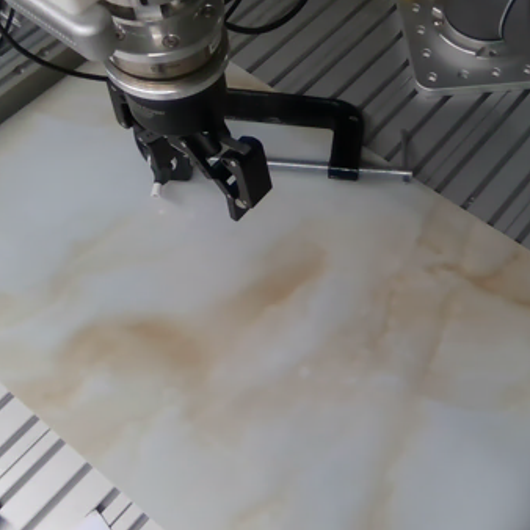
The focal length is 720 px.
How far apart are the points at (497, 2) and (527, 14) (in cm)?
4.5
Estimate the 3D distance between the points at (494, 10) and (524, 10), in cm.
4.3
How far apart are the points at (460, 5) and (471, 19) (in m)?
0.024
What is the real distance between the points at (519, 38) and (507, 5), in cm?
4.4
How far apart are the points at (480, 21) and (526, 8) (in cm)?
8.2
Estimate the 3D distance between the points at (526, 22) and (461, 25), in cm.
11.5
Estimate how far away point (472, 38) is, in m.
0.995
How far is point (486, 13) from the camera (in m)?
0.937
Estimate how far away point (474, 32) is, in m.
0.986
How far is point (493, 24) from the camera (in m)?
0.942
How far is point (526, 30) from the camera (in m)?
0.902
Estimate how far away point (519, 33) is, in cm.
91.2
